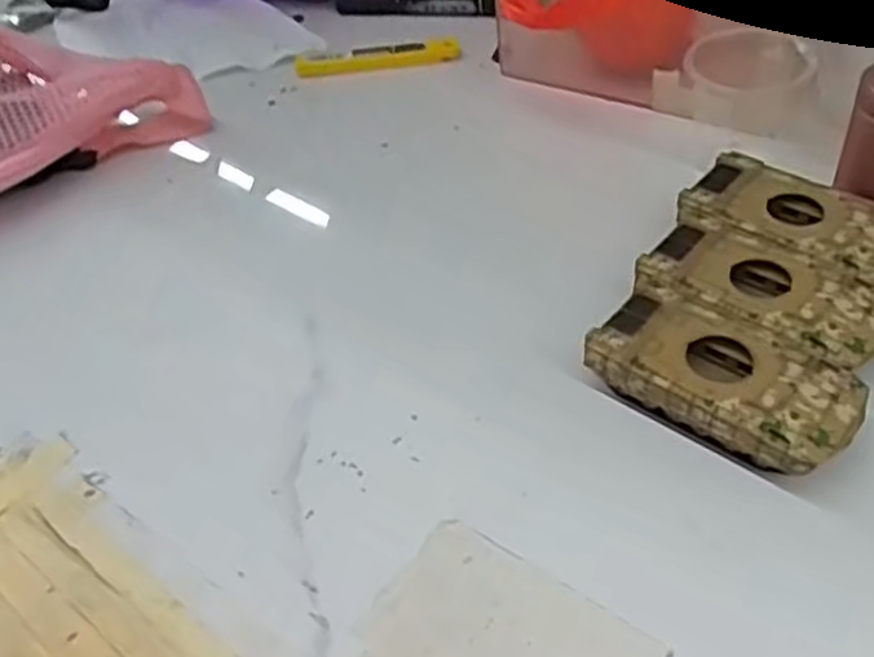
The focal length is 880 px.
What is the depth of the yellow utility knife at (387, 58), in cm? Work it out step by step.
Edges: (295, 70), (460, 48)
Real size parallel to the image plane ≈ 10.6 cm
Size in pixels = √((460 - 295)² + (70 - 48)²) = 166 px
Distance from the camera = focal length · real size / size in pixels = 880 · 10.6 / 166 = 56.2 cm
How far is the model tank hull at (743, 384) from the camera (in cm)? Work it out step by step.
Edges: (604, 323), (851, 442)
Real size parallel to the image plane ≈ 10.5 cm
Size in pixels = √((851 - 604)² + (442 - 323)²) = 274 px
Distance from the camera = focal length · real size / size in pixels = 880 · 10.5 / 274 = 33.7 cm
